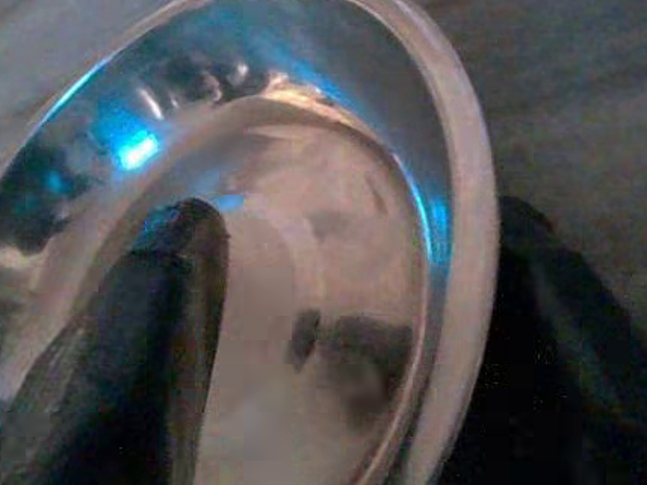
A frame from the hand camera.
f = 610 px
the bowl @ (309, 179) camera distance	144 mm
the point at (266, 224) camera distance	151 mm
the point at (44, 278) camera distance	186 mm
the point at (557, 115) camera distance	109 mm
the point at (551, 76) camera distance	113 mm
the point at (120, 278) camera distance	74 mm
